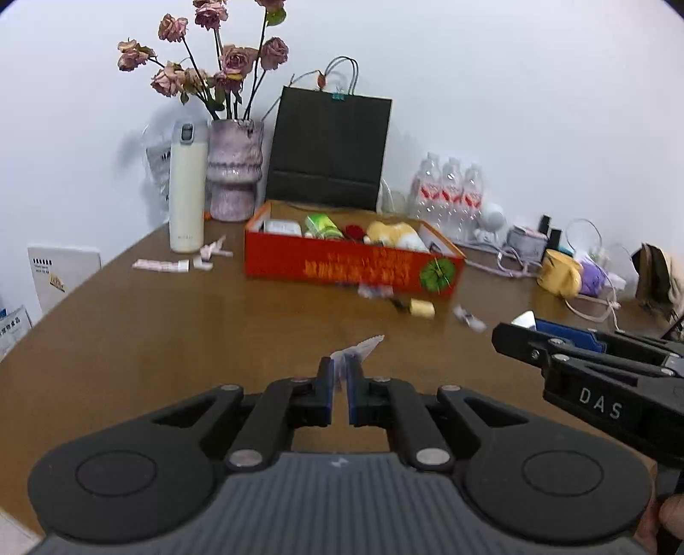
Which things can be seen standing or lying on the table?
Vase of flowers, white flask, black paper bag, red box, plastic bottles, yellow mug, cables

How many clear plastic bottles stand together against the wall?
Three

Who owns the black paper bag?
The photo can't show who owns the black paper bag.

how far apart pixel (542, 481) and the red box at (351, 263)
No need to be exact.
412 mm

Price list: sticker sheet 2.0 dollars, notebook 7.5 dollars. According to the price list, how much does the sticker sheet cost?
The sticker sheet costs 2.0 dollars.

